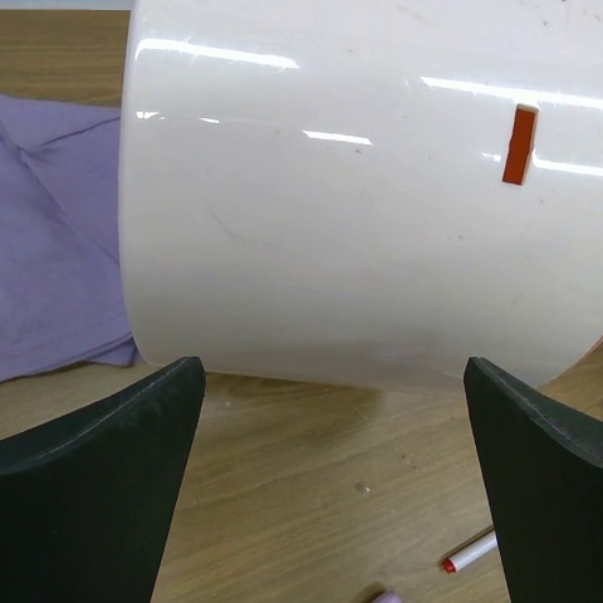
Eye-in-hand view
> Distance of the purple cloth located at <37, 304> from the gripper fingertips? (in m) Number only.
0.226
